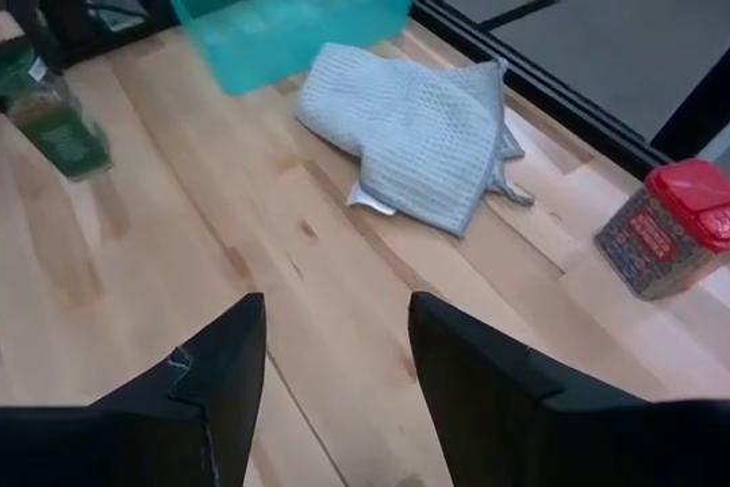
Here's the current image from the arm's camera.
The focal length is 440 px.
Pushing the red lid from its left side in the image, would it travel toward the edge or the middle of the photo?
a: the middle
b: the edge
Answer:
b: the edge
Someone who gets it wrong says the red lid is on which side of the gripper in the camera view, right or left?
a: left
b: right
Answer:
a: left
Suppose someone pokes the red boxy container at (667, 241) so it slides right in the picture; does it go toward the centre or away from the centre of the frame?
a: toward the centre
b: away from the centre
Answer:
b: away from the centre
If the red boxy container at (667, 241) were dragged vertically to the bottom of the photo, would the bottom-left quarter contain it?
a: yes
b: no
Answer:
b: no
